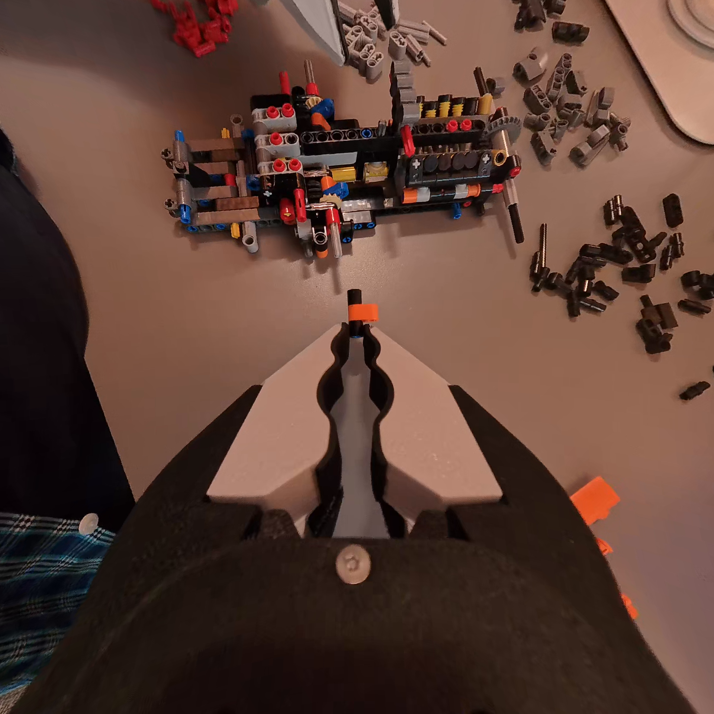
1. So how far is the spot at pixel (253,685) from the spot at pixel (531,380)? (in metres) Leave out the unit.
0.181
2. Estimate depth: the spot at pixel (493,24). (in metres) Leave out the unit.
0.230
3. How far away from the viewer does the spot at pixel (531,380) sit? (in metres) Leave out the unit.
0.175
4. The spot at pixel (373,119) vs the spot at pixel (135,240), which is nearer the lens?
spot at pixel (135,240)
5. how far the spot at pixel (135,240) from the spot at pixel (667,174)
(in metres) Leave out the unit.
0.357
